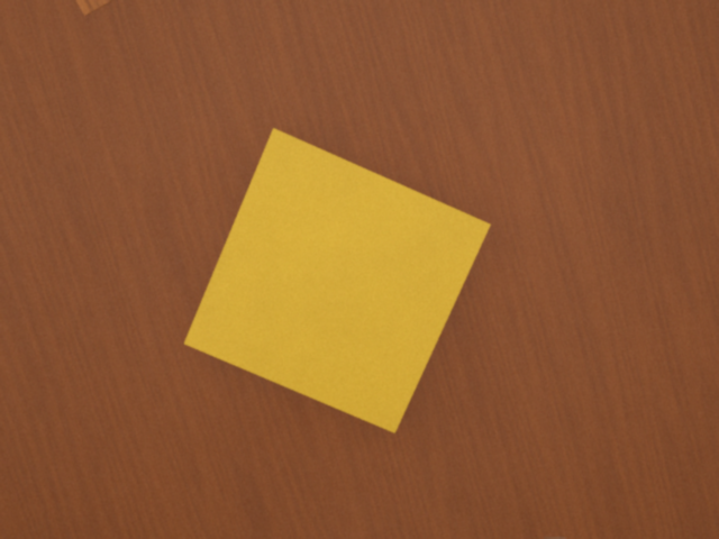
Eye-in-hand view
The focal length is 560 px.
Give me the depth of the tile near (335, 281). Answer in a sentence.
Relative to the camera, the tile near (335, 281) sits at a depth of 0.218m.

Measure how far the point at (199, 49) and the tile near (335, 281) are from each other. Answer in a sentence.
The tile near (335, 281) lies at a distance from the point at (199, 49) of about 0.104m.

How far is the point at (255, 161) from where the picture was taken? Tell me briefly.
The point at (255, 161) is at a depth of 0.221m.

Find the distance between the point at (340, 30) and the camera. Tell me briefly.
The camera depth at the point at (340, 30) is 0.217m.

